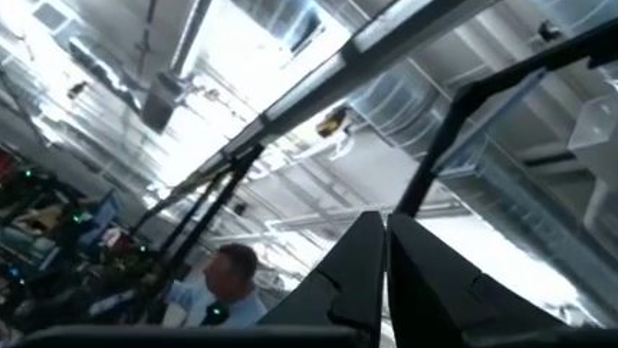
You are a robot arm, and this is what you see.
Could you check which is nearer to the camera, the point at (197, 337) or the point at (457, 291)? The point at (197, 337)
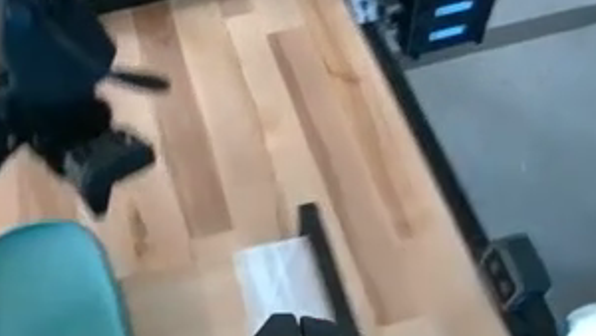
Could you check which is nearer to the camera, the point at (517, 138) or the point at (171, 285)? The point at (171, 285)
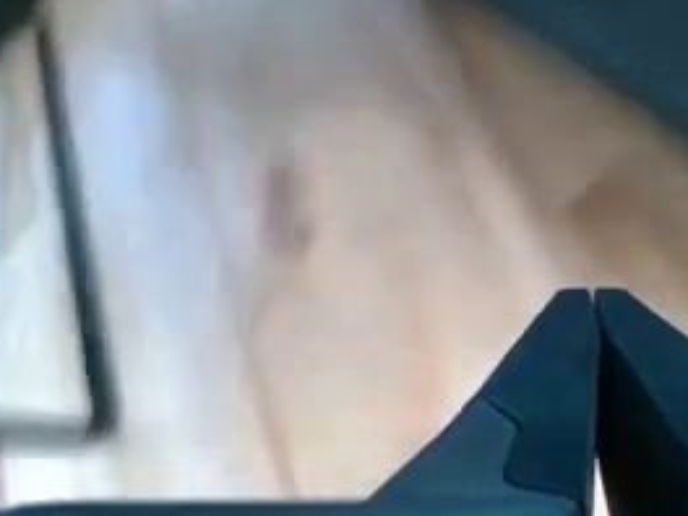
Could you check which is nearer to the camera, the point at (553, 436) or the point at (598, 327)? The point at (553, 436)
